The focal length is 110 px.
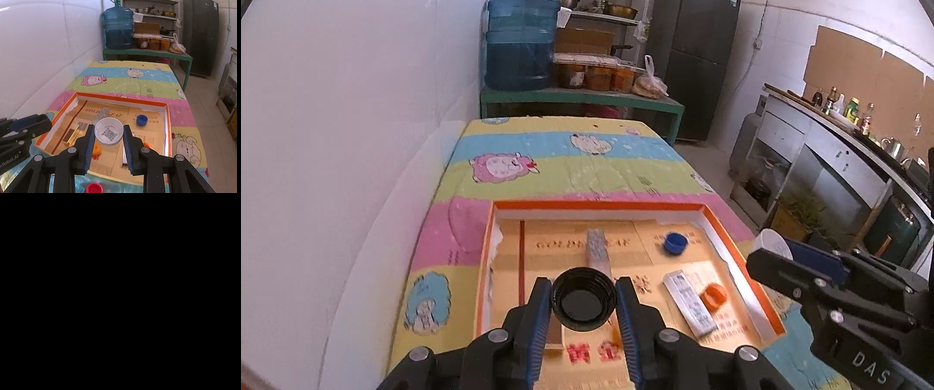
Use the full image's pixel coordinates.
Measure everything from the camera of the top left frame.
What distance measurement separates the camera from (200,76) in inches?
68.55

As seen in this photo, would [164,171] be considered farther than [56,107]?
No

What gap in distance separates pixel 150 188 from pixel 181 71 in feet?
7.266

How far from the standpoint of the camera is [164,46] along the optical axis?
911mm

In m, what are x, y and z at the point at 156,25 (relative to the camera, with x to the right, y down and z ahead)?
(0.370, -0.658, 0.884)

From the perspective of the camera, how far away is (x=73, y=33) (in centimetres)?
47.7

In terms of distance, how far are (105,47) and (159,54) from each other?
1.606 ft

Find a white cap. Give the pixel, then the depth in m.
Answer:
[109, 131], 0.118 m

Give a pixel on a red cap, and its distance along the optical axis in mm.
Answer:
(94, 190), 160 mm

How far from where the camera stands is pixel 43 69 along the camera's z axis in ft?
1.077

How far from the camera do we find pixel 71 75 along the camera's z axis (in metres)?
0.521

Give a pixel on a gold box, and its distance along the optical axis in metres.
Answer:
(71, 135), 0.246 metres

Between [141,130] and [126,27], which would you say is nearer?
[141,130]

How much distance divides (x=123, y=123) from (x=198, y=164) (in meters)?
0.228

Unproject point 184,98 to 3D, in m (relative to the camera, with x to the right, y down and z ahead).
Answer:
(0.257, 0.007, 0.393)

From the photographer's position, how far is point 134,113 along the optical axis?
0.333 metres

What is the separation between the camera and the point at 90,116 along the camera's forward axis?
0.322 meters

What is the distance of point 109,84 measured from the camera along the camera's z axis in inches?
18.75

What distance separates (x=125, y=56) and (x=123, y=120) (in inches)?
57.11

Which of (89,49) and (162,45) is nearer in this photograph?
(89,49)
